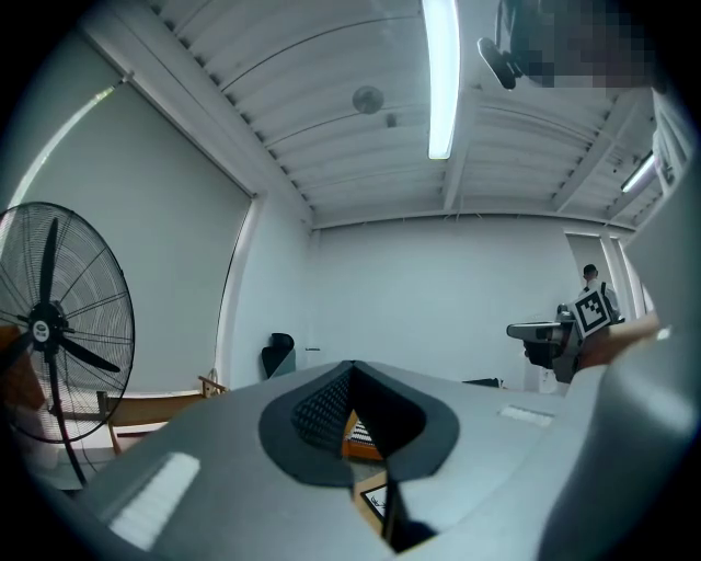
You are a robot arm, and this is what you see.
**how far away is the surface at (329, 133) from the camera in this shot
Report lengths in meters. Number only.**
1.22

**How far from the camera would you say the surface at (277, 184) is (meters)? Number only.**
1.58

**Next: the surface at (367, 206) or the surface at (259, 254), which is closer to the camera?**
surface at (259, 254)

**What depth would a depth sensor at the camera report for the surface at (305, 290) (meters)? Number only.**
2.20

